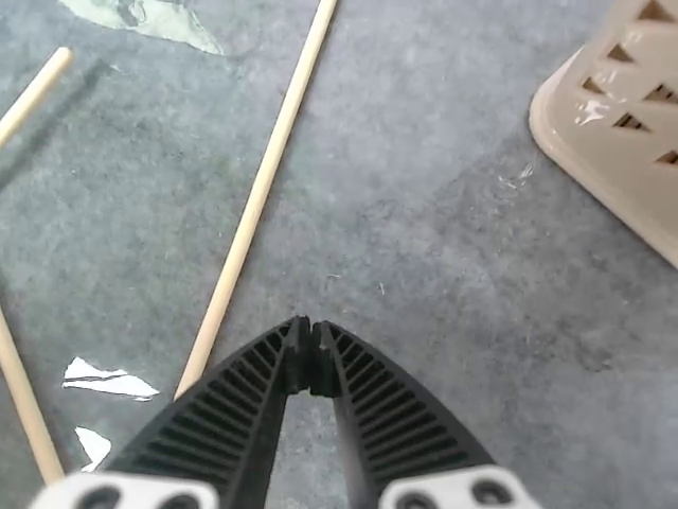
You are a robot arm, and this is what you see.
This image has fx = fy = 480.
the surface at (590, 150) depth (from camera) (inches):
6.2
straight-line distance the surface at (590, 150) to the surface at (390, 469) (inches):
5.0
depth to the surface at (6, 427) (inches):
6.3
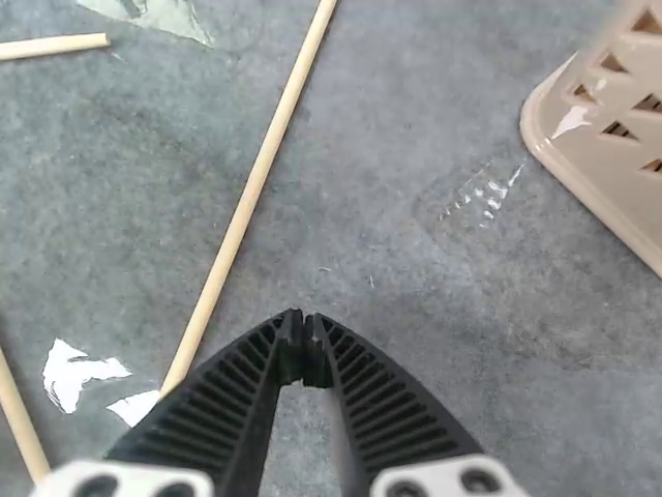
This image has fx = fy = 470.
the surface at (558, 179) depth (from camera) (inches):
6.8
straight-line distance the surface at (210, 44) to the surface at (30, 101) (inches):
2.8
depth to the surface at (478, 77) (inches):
7.1
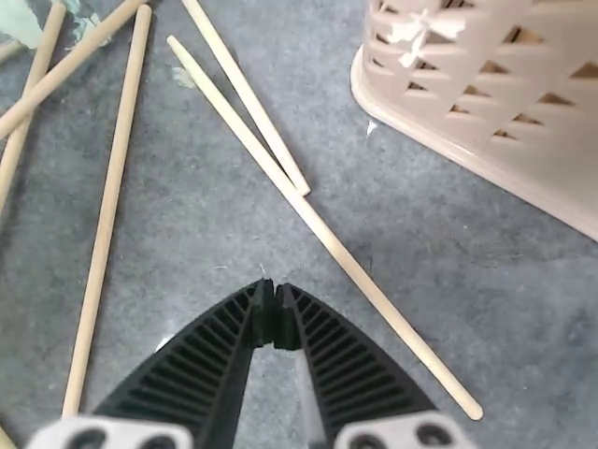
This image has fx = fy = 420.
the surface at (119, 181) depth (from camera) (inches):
7.0
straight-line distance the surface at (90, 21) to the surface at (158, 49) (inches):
1.4
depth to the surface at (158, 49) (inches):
7.2
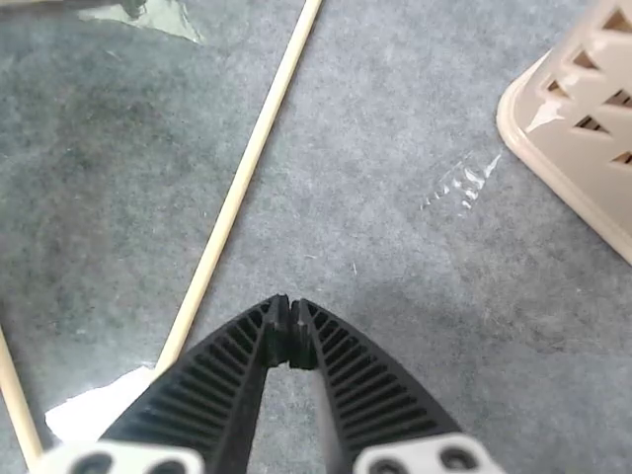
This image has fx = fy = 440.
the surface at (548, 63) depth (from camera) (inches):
5.6
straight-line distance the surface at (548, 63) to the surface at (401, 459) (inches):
5.1
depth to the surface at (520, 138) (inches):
6.6
